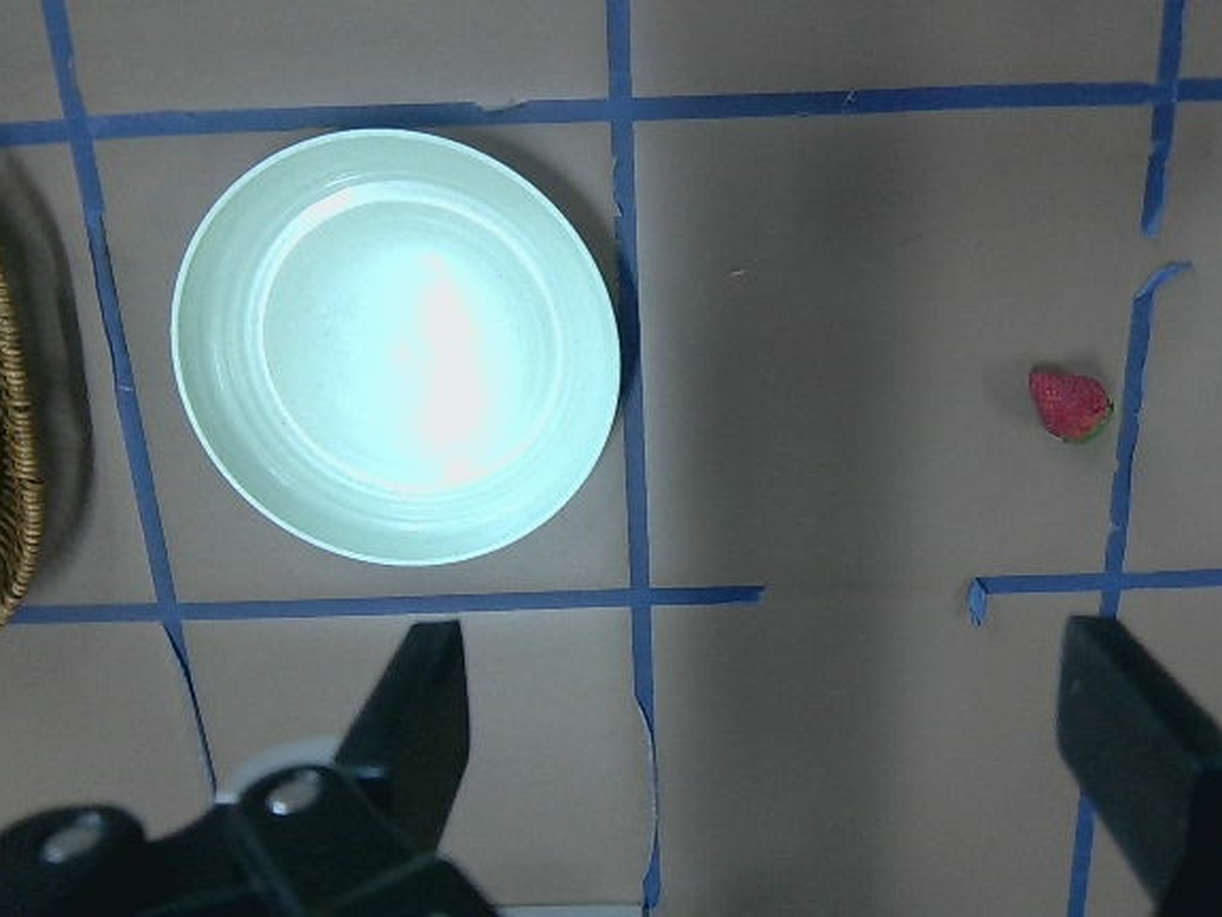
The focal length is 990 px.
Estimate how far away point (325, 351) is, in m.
0.459
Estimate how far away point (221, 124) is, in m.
0.435
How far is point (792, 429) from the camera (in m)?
0.479
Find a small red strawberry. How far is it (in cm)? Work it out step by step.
Location: (1076, 408)
Endpoints: (1062, 439), (1074, 374)
Size in pixels = sqrt((1074 - 1062)^2 + (439 - 374)^2) = 66 px
Real size: about 3.1 cm
Depth = focal length * real size / size in pixels = 990 * 3.1 / 66 = 46.5 cm
